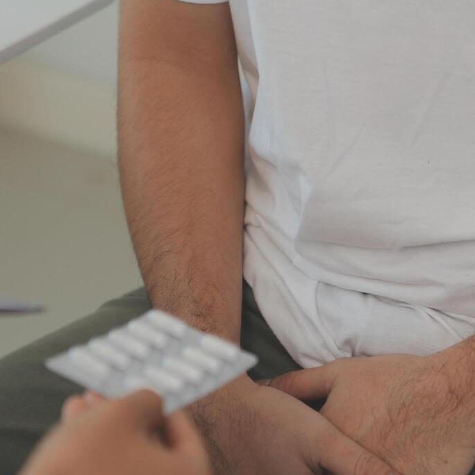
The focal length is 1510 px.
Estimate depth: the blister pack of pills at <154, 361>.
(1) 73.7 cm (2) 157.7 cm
1
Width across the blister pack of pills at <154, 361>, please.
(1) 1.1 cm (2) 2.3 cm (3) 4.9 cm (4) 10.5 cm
3
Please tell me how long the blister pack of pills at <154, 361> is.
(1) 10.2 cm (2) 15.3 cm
1
